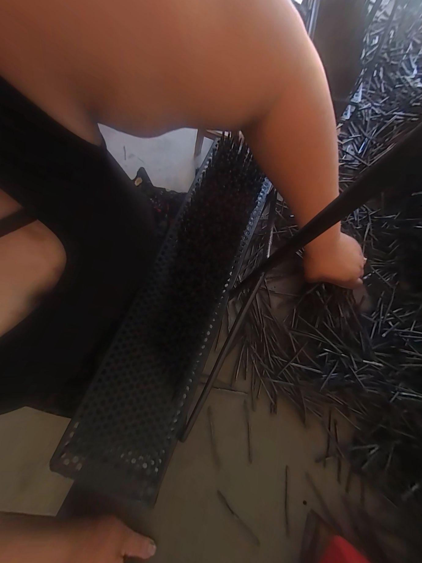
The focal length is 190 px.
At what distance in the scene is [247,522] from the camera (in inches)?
12.12

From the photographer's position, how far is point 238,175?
1.116 feet

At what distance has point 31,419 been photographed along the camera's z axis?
0.945 metres

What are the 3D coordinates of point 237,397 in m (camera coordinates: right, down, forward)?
(0.051, 0.221, 0.356)

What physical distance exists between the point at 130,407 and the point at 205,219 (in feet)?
1.003

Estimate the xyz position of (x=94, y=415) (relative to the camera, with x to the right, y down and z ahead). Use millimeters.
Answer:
(-162, 188, 262)

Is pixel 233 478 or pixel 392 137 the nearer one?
pixel 233 478

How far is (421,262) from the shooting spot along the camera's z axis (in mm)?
406

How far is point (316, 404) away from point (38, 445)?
3.961 ft

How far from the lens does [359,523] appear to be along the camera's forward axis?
0.316 metres

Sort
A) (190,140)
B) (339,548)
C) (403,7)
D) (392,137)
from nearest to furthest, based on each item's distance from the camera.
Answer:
(339,548)
(392,137)
(403,7)
(190,140)

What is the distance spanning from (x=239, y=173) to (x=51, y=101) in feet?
0.861

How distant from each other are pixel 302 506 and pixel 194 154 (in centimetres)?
134.1

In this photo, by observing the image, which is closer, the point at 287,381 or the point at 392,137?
the point at 287,381

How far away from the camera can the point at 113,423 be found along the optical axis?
26.2cm

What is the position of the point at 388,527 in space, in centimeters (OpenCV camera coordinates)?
(29.8, 41.2, 31.4)

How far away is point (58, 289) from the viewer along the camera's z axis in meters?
0.280

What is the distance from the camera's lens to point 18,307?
0.592 feet

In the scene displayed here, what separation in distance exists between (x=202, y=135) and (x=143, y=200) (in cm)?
91.5

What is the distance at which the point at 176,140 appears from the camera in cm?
103.0

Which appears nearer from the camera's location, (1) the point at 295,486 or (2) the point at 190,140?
(1) the point at 295,486

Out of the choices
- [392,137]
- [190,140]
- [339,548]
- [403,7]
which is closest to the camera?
[339,548]

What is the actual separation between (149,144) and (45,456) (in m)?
1.564
